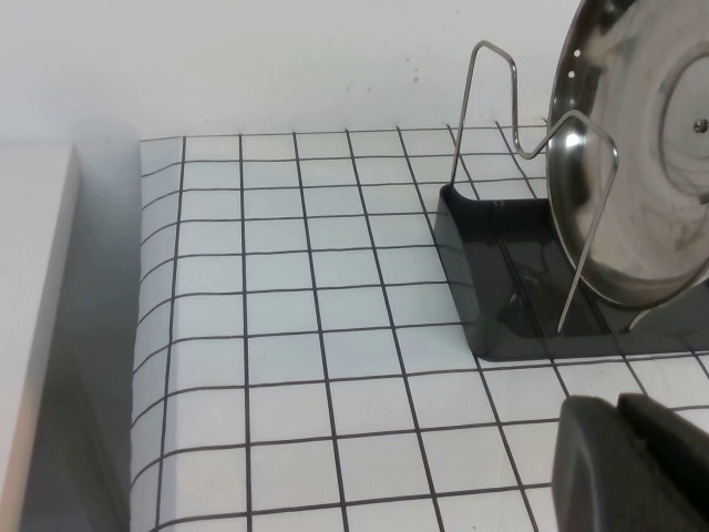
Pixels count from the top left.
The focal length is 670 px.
[request] What's the spatial distance between the spot at pixel [302, 348] and the spot at pixel [527, 106]? Measure in centimeters. Roughly is fine. Reply in plain English.
[reply] Measured point to point, the spot at pixel [302, 348] and the spot at pixel [527, 106] are 35 cm apart.
[request] What's the spatial distance between the spot at pixel [458, 218] and the spot at pixel [213, 100]? Measure in centimeters. Roughly is fine. Reply in plain English.
[reply] Measured point to point, the spot at pixel [458, 218] and the spot at pixel [213, 100] are 24 cm apart.
[request] What's the spatial distance between the spot at pixel [432, 459] and the spot at pixel [105, 432]? Measure in centimeters. Roughly is fine. Reply in plain English.
[reply] Measured point to point, the spot at pixel [432, 459] and the spot at pixel [105, 432] are 61 cm apart.
